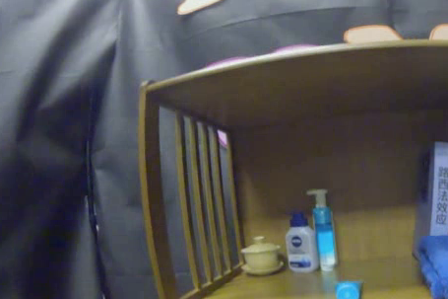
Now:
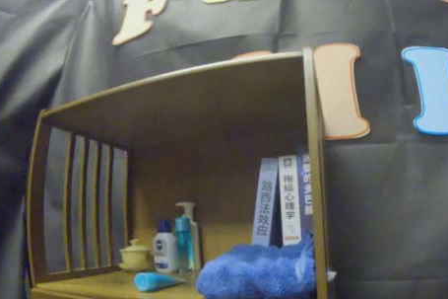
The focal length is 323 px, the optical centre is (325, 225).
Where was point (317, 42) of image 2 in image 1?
[433, 21]
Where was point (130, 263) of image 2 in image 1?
[258, 266]
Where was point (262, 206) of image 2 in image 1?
[440, 194]
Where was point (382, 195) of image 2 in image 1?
out of view
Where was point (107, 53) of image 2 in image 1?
[170, 26]
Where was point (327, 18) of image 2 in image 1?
out of view
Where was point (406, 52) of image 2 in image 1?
out of view
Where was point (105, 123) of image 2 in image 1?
[227, 98]
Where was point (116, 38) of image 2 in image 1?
[182, 8]
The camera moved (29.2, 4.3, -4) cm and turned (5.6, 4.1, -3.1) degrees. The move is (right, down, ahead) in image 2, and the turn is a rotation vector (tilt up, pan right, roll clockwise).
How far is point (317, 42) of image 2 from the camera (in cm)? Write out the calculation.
In image 1: (433, 21)
Lens distortion: too large to triangulate
Estimated depth ~ 80.1 cm
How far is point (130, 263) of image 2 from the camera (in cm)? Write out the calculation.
In image 1: (258, 266)
Lens distortion: too large to triangulate
Estimated depth ~ 69.6 cm
